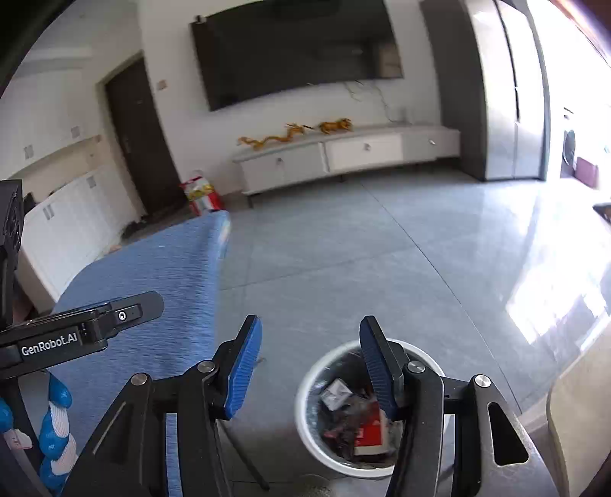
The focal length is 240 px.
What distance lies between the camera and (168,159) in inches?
84.62

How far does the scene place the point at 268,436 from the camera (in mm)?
490

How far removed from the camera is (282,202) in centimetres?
167.8

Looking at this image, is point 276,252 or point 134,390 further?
point 276,252

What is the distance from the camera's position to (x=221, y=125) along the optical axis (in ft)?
5.06

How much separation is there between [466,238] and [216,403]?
1.20 m

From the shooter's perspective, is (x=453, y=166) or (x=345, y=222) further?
(x=453, y=166)

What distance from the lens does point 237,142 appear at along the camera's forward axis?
154.8 cm

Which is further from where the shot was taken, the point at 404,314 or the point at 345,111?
the point at 345,111

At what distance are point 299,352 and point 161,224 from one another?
2.09 meters

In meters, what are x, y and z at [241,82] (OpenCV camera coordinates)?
(-0.511, -1.317, 1.324)

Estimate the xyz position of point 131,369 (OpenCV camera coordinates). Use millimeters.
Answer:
(-206, 126, 192)

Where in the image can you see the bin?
(306, 386)

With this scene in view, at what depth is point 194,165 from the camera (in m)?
1.72

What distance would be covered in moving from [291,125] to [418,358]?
5.656ft

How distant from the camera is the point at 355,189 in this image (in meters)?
1.63

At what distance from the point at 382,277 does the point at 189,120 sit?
1.84 m

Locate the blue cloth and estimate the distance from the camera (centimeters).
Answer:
[160,275], 33.1 centimeters

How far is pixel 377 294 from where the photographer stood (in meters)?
0.82
